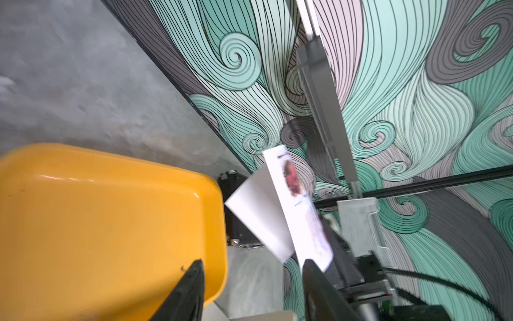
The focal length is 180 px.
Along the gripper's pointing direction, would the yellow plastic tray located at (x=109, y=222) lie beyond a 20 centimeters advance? no
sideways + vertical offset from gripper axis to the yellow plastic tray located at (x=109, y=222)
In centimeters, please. left by 24.5 centimeters, then down by 13.3 centimeters
